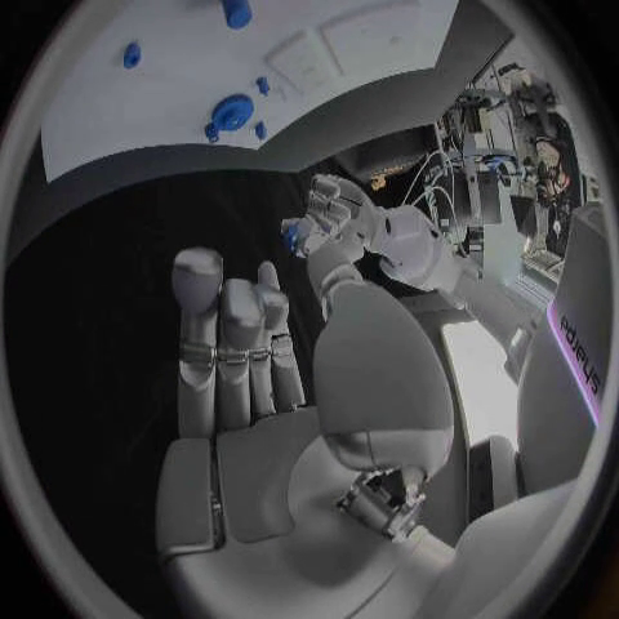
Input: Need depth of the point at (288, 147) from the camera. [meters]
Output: Roughly 0.390 m
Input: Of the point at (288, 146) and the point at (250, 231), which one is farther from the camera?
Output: The point at (250, 231)
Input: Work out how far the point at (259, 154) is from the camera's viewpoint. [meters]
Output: Roughly 0.361 m
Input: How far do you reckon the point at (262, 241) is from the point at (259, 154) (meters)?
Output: Roughly 0.570 m
